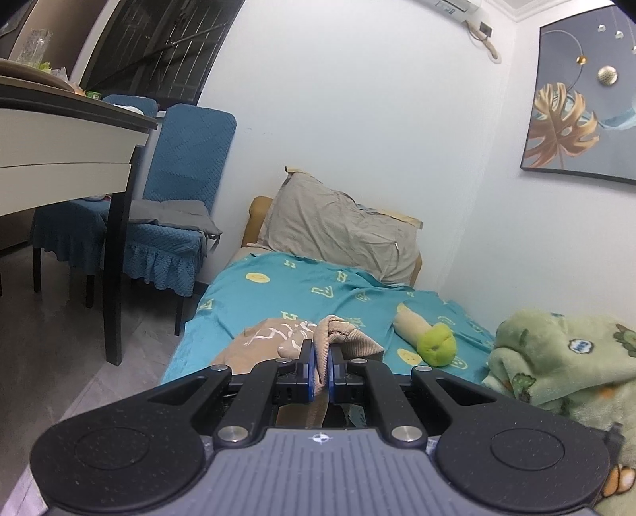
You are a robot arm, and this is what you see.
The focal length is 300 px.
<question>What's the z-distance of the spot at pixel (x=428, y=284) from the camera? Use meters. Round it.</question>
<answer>1.55 meters.</answer>
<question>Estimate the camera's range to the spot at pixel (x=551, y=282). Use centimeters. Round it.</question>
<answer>88 centimeters.</answer>
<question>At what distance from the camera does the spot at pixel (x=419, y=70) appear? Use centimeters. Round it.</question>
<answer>123 centimeters.</answer>
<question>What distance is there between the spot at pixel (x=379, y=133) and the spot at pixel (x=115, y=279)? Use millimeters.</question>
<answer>1293 millimeters.</answer>
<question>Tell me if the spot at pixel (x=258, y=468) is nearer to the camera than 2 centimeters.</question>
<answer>No.</answer>
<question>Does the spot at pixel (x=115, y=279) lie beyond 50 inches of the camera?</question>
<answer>No.</answer>
